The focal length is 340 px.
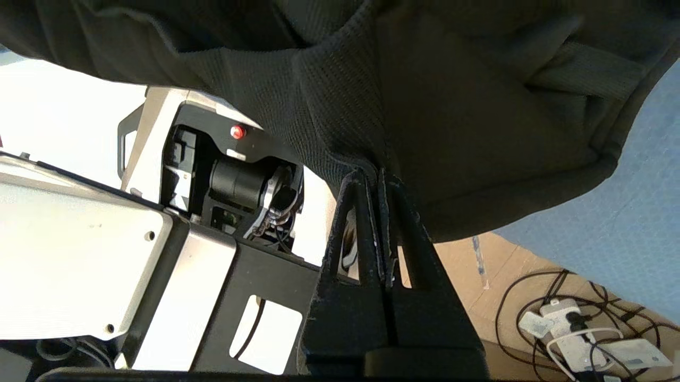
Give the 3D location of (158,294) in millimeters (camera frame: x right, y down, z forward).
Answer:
(-171, 95, 316)

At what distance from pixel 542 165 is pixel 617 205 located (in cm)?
9.9

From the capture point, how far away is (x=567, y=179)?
0.203 metres

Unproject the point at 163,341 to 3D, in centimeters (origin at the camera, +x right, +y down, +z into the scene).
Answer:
(-16.5, 13.8, 31.4)

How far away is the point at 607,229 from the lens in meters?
0.260

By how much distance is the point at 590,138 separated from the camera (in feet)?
0.664

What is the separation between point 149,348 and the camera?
1.045 ft

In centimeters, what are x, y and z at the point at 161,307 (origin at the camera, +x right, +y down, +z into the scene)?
(-16.8, 10.8, 31.6)

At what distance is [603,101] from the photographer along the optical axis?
19.3 cm

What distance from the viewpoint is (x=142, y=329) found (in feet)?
1.031

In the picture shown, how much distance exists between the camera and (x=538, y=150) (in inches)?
7.76

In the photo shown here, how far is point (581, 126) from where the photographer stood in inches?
7.69

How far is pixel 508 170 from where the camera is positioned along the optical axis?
0.204 metres
